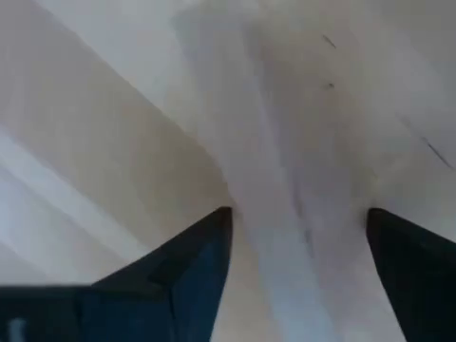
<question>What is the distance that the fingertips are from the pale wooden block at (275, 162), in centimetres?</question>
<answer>From the end effector fingertips to the pale wooden block at (275, 162) it is 2.4 centimetres.</answer>
